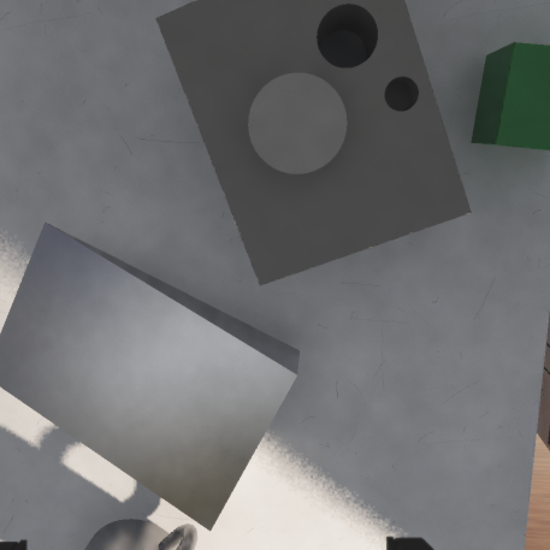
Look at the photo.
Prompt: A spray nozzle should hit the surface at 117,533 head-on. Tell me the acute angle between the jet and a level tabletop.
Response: Approximately 4 deg.

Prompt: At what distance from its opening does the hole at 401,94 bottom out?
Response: Approximately 1.9cm.

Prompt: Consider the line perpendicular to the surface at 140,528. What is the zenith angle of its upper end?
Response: Approximately 86 deg.

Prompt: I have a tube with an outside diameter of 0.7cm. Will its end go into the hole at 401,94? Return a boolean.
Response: True

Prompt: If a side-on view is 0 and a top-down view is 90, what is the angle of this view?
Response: Approximately 75 deg.

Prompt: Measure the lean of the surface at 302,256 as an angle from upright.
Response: Approximately 90 deg.

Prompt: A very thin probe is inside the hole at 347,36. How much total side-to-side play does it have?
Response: Approximately 2.8cm.

